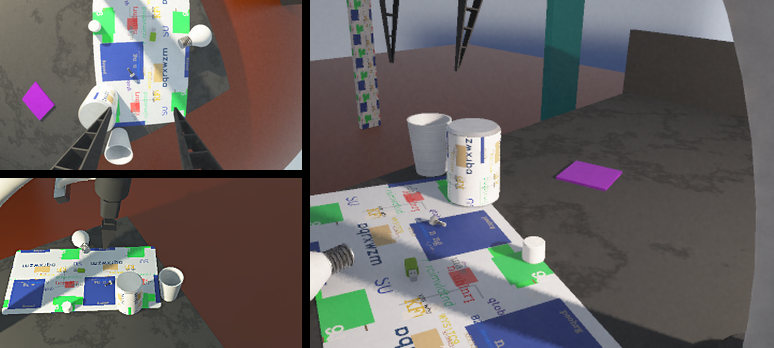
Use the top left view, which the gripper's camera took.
approach-axis distance from fingertips to the bolt: 19 centimetres
the cup side relative to gripper (left/right): Left
required lateral move for the can at pixel (98, 105): Left
